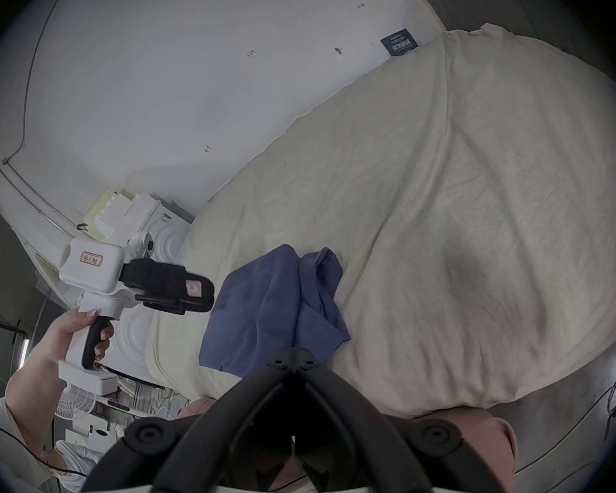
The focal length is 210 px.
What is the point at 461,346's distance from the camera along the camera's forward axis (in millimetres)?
131

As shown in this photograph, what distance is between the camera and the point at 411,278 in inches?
7.64

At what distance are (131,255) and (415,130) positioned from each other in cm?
47.1

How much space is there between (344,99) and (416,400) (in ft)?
2.81

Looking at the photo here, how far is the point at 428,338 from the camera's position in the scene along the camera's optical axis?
0.504ft

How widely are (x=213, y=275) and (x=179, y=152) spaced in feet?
3.77

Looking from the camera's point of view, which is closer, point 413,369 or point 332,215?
point 413,369

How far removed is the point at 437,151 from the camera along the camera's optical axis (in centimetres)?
24.4

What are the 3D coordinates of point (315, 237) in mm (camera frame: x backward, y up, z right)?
(-330, 14, 12)

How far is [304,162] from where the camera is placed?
1.690 ft

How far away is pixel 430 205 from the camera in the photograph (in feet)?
0.71

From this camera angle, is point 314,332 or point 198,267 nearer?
point 314,332

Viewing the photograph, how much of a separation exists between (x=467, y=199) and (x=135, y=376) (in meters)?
1.49

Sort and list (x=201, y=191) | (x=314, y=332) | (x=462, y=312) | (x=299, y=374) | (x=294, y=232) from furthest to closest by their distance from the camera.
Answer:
1. (x=201, y=191)
2. (x=294, y=232)
3. (x=314, y=332)
4. (x=462, y=312)
5. (x=299, y=374)

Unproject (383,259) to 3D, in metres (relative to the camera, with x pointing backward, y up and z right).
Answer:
(-0.226, -0.014, 0.086)

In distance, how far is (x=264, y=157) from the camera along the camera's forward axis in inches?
35.58

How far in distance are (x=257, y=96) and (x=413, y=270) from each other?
1.18m

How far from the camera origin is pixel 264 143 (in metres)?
1.15

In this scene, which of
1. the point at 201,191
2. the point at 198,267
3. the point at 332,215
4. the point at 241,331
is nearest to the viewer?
the point at 241,331

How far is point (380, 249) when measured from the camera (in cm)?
23.5

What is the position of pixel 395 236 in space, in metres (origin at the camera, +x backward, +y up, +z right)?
(-0.230, 0.013, 0.103)

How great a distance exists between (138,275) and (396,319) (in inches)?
10.85

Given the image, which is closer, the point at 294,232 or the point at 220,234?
the point at 294,232
